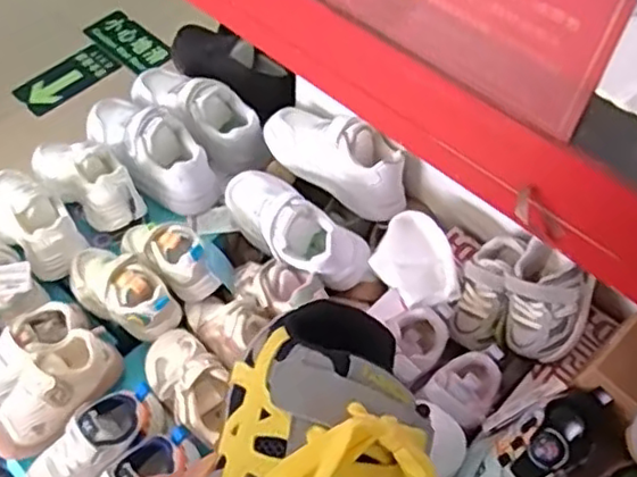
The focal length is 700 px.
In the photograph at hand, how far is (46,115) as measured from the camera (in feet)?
6.20

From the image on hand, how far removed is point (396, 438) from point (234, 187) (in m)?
0.70

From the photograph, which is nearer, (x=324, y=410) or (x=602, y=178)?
(x=324, y=410)

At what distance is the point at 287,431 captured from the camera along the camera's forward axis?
270 millimetres

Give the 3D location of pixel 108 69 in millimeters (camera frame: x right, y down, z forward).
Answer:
(-614, -495, 2017)

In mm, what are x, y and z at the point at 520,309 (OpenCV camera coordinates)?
(215, 76, 760)

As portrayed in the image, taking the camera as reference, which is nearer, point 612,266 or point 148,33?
point 612,266

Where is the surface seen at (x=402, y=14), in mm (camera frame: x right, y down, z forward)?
(49, -132, 414)

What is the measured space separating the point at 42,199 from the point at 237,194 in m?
0.25

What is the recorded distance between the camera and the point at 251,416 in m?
0.28

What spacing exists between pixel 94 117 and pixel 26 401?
0.44 m

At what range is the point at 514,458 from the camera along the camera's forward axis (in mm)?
658

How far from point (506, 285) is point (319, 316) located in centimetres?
48.8

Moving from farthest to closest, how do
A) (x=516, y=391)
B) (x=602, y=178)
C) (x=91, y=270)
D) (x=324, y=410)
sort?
(x=91, y=270)
(x=516, y=391)
(x=602, y=178)
(x=324, y=410)

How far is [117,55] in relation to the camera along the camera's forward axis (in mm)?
2047

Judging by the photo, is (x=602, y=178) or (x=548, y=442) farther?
(x=548, y=442)

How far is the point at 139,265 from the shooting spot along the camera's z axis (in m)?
0.85

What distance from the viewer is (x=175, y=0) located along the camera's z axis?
196.8 centimetres

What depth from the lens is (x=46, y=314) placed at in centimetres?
84.5

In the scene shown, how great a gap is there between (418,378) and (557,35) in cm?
47.0

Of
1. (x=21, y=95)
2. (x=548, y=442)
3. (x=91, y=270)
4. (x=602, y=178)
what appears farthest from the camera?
(x=21, y=95)

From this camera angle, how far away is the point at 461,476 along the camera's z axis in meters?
0.68

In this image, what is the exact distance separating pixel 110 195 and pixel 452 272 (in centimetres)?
44.8
